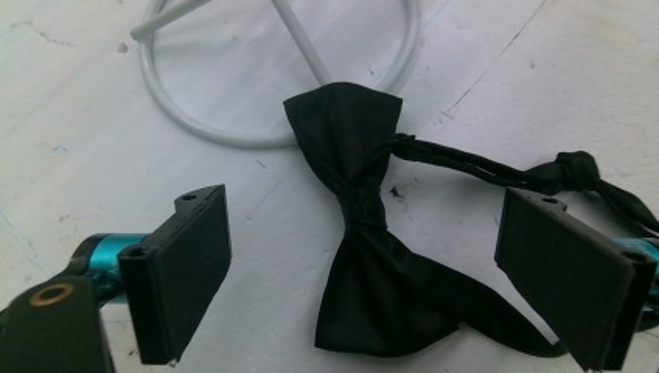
the point at (x=591, y=167) range from camera: 12.2cm.
the point at (x=83, y=191) ↔ the point at (x=591, y=167) distance: 20.6cm.
distance camera to the point at (x=310, y=300): 12.6cm.
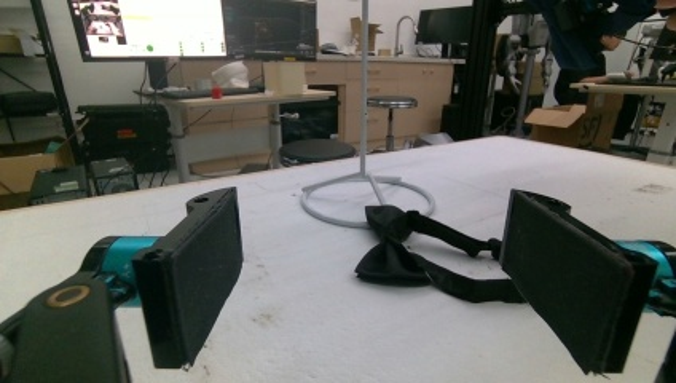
the point at (x=172, y=142) range from camera: 171.3cm.
the point at (x=644, y=331) ↔ the point at (x=597, y=55) distance: 23.4cm.
distance camera to the point at (x=597, y=55): 30.2cm.
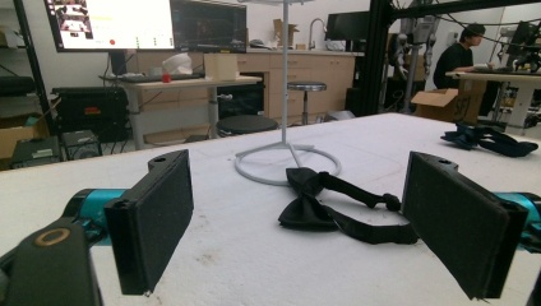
the point at (x=58, y=143) range from camera: 135.2cm.
the point at (x=58, y=143) ↔ the point at (x=55, y=73) distance: 152.8cm.
distance camera to the point at (x=221, y=46): 192.8cm.
